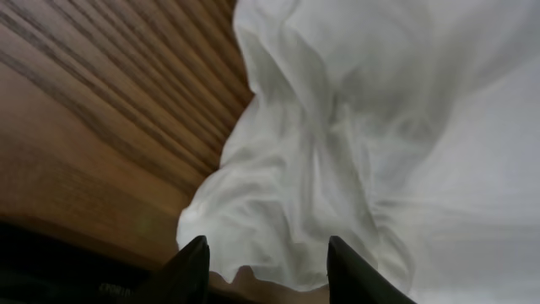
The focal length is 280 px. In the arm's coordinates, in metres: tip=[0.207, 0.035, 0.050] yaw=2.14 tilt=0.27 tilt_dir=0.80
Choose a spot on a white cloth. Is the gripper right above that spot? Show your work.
White cloth: at (381, 151)
Going straight down, the gripper lands at: (261, 136)
Gap right in the picture ≈ 0.070 m
Gap up in the picture ≈ -0.014 m
Picture right, in the arm's axes = (cos(yaw), sin(yaw)) = (cos(2.14), sin(2.14)) = (-0.539, 0.842)
Picture up, in the arm's axes = (-sin(yaw), cos(yaw)) = (-0.842, -0.539)
Move = gap right * picture right + gap up * picture up = 0.070 * (-0.539, 0.842) + (-0.014) * (-0.842, -0.539) = (-0.026, 0.066) m
New position = tip + move = (0.207, 0.035) + (-0.026, 0.066) = (0.181, 0.101) m
Length of the move = sqrt((-0.026)^2 + 0.066^2) = 0.071 m
Lined up (within 0.02 m)? 0.071 >= 0.02, so no
